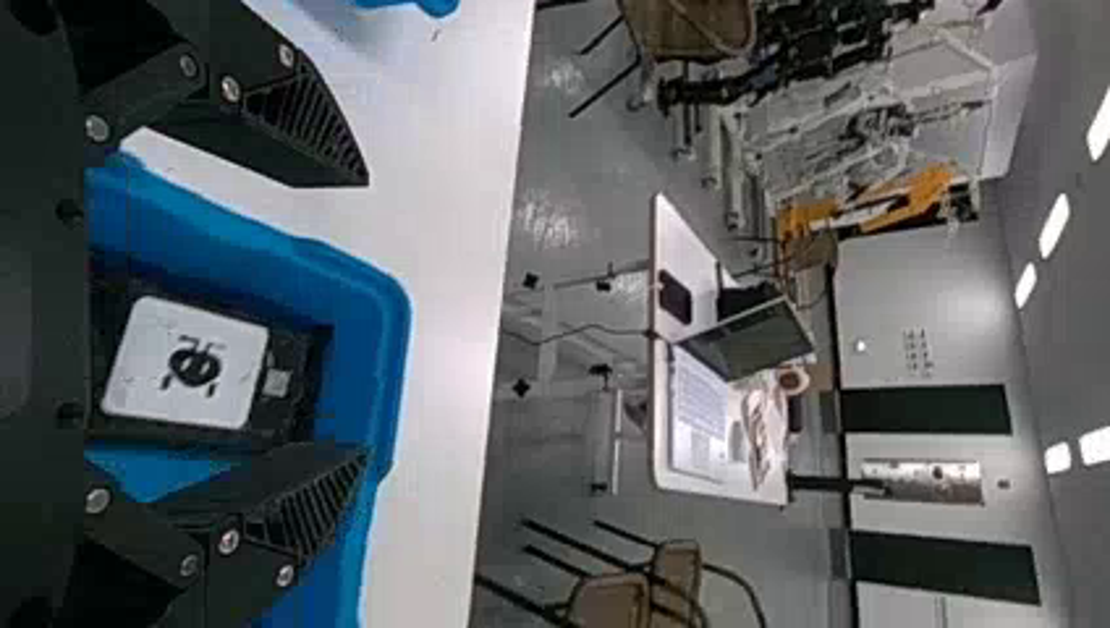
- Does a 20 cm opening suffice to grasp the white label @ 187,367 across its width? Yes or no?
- Yes.
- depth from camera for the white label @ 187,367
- 11.1 in.
